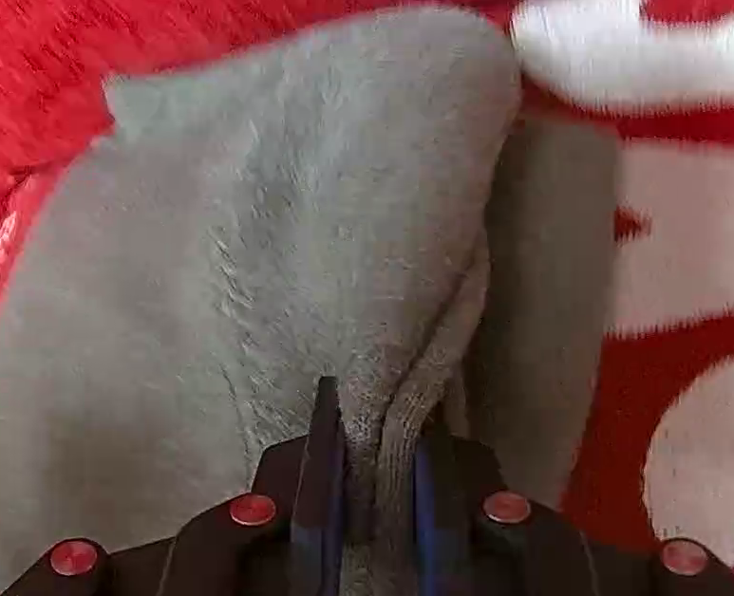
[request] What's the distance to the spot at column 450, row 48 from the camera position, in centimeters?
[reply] About 14.5 cm.
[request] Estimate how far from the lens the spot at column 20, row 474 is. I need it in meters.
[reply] About 0.170 m.
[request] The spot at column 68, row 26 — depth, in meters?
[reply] About 0.207 m.
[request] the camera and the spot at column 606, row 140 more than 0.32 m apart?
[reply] No.
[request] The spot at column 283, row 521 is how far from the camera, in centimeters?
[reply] About 8.0 cm.
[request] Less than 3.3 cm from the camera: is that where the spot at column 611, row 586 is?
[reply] No.
